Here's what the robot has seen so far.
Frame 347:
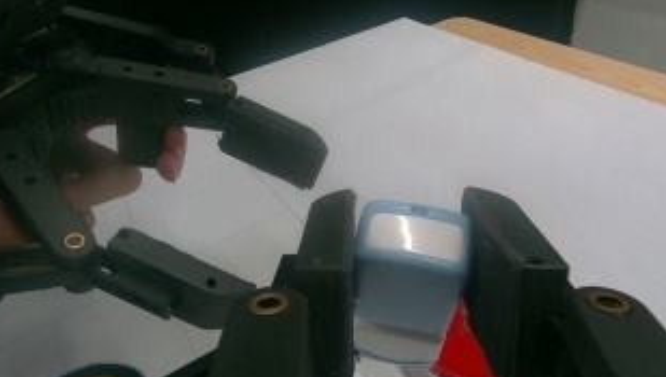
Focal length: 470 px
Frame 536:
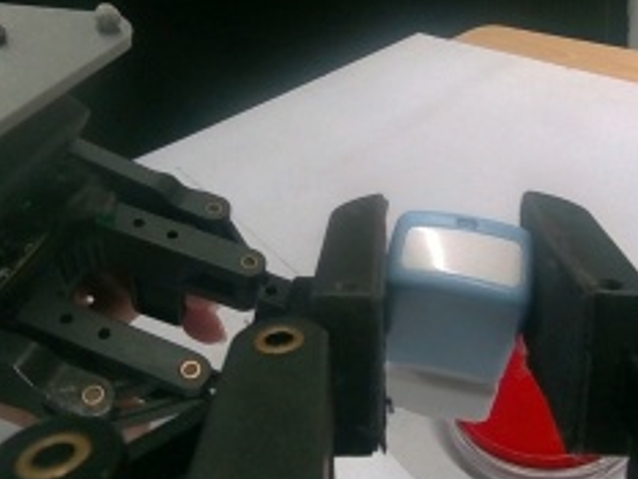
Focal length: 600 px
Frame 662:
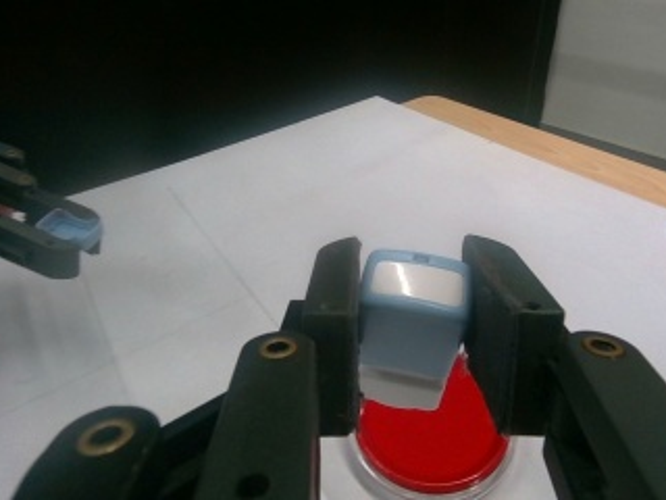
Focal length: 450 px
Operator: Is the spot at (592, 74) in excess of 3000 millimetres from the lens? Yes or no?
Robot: no
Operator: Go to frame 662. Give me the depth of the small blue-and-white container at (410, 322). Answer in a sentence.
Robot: In camera coordinates, the small blue-and-white container at (410, 322) has a depth of 83 millimetres.
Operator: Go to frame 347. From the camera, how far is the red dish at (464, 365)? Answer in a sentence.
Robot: The red dish at (464, 365) is at a depth of 198 millimetres.
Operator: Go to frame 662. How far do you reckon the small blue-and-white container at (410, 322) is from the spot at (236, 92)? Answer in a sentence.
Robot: The estimated distance from the spot at (236, 92) to the small blue-and-white container at (410, 322) is 697 millimetres.
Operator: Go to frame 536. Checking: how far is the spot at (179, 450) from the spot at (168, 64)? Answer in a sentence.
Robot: A string stretched from the spot at (179, 450) to the spot at (168, 64) would measure 700 millimetres.
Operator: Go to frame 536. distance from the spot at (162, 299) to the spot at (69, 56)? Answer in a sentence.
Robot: Measured in 3D, the distance from the spot at (162, 299) to the spot at (69, 56) is 85 millimetres.
